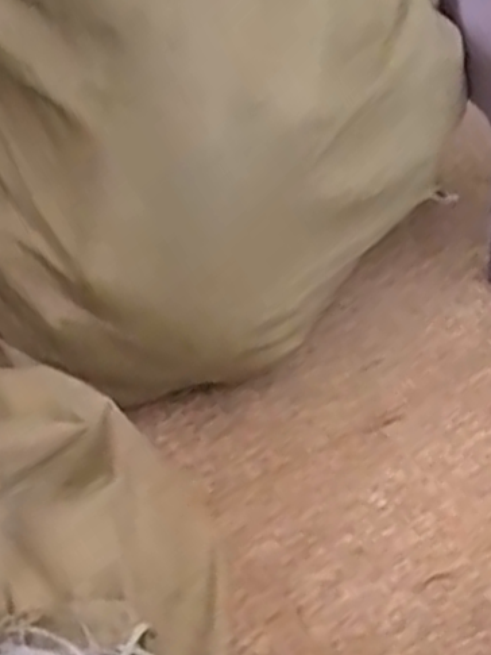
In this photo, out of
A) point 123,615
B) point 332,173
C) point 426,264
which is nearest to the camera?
point 123,615

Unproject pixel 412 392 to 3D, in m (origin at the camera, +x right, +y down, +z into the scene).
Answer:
(0.207, 0.081, 1.226)

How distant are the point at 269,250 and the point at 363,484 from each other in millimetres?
283

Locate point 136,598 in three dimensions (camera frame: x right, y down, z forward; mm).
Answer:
(-82, 207, 768)

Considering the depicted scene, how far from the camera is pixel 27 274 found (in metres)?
1.165

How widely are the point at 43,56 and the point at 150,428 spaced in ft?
1.442

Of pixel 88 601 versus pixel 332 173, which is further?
pixel 332 173

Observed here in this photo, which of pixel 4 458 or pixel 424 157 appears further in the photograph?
pixel 424 157

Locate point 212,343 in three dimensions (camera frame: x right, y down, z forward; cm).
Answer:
(-3.7, 1.9, 116.4)

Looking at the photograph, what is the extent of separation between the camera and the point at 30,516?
779 mm

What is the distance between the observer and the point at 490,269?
1404 mm

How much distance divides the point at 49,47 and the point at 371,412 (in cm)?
54.4

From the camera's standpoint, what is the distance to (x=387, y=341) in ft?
4.227

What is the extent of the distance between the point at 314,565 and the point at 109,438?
29.6 centimetres

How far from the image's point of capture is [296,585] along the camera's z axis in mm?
1031

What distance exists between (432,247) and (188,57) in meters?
0.584

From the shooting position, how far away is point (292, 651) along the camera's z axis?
965 mm

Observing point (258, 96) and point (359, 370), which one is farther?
point (359, 370)

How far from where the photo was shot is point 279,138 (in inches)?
41.81

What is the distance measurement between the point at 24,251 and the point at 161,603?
0.509 m

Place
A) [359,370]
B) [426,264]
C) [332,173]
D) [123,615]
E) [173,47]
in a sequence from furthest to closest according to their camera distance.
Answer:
[426,264] → [359,370] → [332,173] → [173,47] → [123,615]

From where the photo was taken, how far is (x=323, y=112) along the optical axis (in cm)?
107.6

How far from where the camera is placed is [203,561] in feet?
2.702
